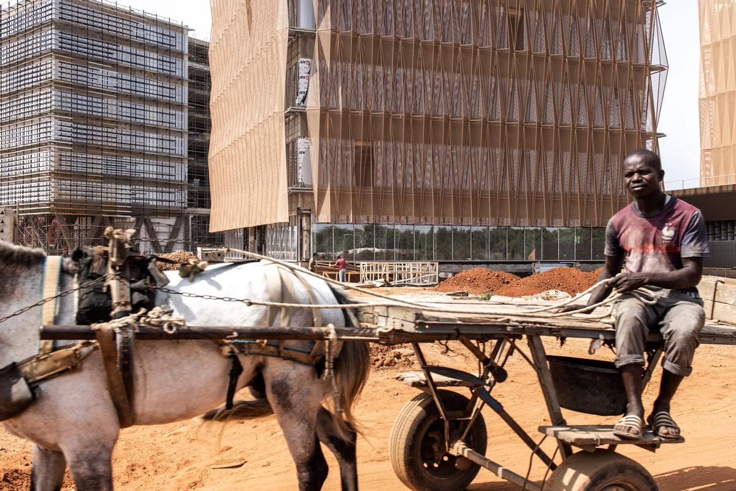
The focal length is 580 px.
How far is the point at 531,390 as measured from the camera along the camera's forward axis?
858 centimetres

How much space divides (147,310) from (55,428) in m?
0.82

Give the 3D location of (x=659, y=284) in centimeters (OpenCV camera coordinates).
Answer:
(197, 26, 395)

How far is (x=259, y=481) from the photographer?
5230 mm

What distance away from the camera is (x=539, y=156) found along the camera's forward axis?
33531 millimetres

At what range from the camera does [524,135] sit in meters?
33.1

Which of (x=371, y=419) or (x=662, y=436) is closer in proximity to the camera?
(x=662, y=436)

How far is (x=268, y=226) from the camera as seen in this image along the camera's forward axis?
116 feet

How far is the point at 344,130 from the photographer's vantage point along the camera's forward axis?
30438mm

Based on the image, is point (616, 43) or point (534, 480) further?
point (616, 43)

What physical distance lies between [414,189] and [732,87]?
87.7 feet

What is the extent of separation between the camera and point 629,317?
3.89 meters

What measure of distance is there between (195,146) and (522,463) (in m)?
51.7

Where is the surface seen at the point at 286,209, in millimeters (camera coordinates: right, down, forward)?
(-4296, -1883, 30609)

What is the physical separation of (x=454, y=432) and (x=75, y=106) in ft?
142

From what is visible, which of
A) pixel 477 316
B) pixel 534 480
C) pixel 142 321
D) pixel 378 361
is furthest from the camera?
pixel 378 361

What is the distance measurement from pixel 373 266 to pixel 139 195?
2321 centimetres

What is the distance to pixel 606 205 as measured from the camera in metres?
34.8

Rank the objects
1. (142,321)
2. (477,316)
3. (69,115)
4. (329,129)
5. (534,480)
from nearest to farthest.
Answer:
(142,321)
(477,316)
(534,480)
(329,129)
(69,115)

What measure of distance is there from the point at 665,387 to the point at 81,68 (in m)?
45.3

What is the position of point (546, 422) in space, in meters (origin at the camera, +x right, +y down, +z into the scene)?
(2.14, 2.12, 7.00)

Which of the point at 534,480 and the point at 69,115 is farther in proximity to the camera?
the point at 69,115

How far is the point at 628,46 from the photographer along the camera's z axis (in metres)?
35.0
